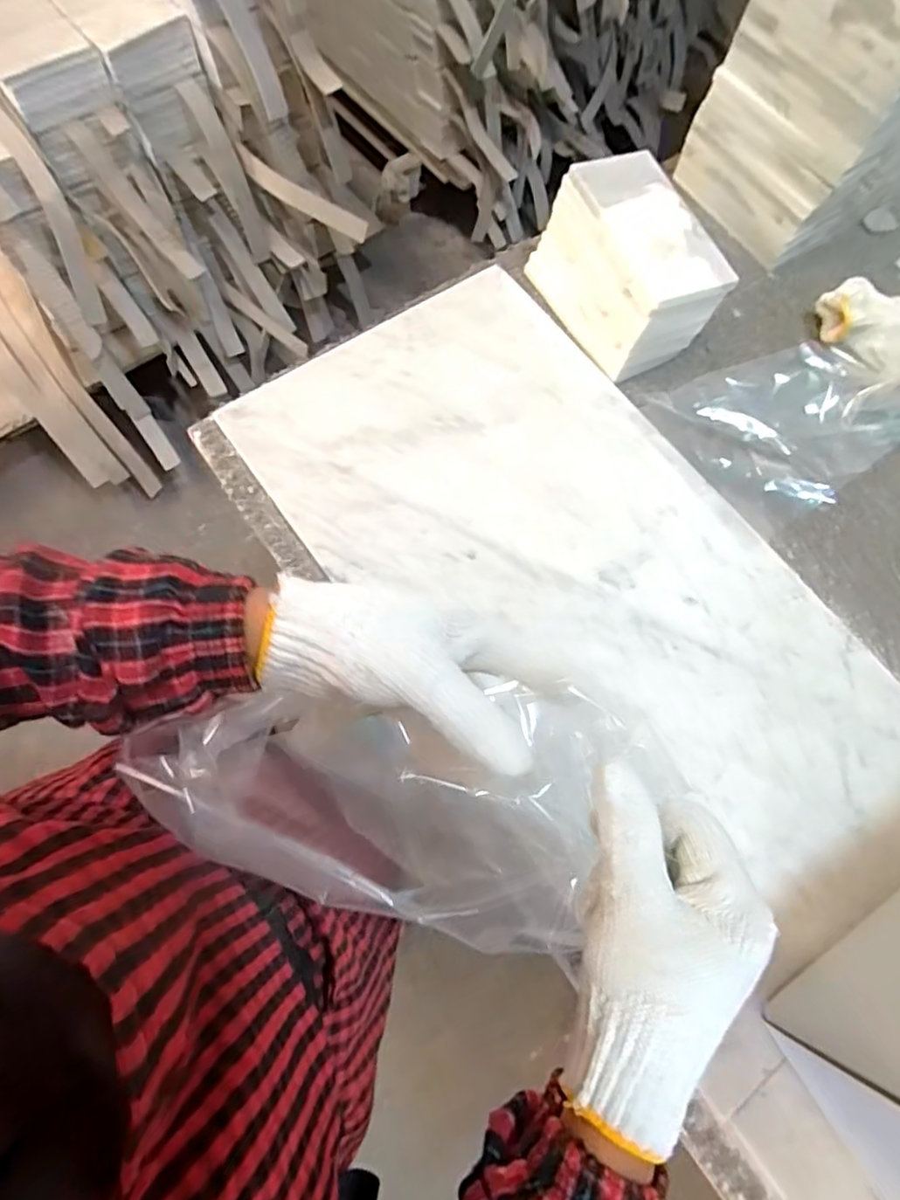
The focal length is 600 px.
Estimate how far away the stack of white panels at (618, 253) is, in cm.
52.5
